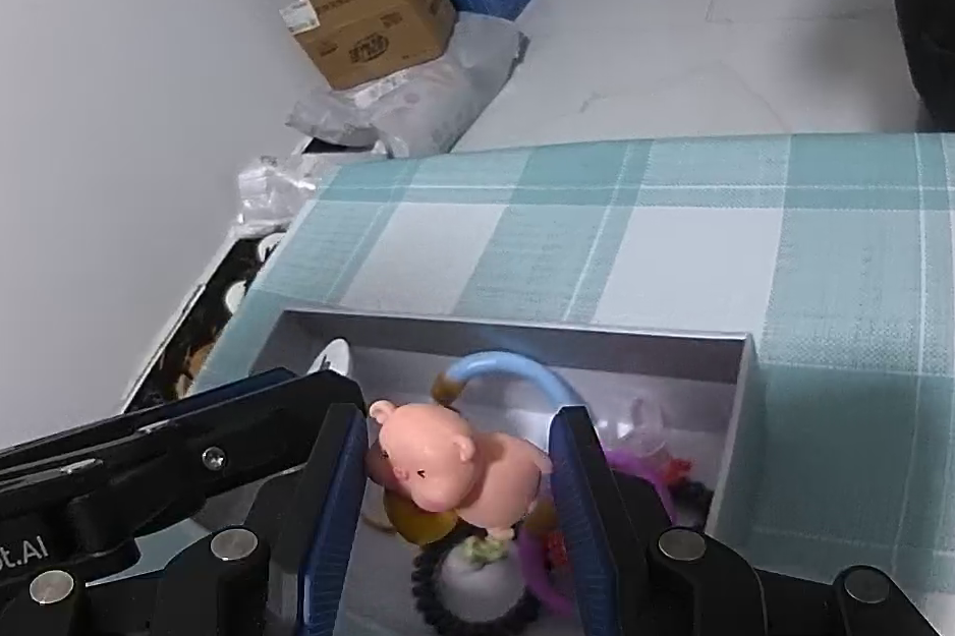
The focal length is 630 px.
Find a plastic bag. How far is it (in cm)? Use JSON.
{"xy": [418, 108], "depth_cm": 109.6}
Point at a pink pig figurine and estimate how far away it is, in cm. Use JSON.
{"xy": [430, 457], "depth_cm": 10.7}
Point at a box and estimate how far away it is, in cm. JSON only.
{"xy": [373, 12], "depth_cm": 108.4}
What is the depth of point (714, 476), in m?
0.179
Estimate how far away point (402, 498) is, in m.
0.118
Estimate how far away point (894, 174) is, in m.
0.217
